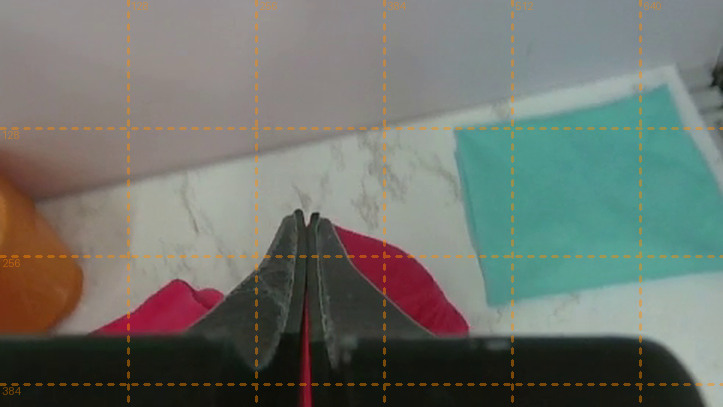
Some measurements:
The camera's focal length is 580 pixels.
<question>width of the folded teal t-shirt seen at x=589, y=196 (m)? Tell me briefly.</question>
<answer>Somewhere near 0.237 m.</answer>
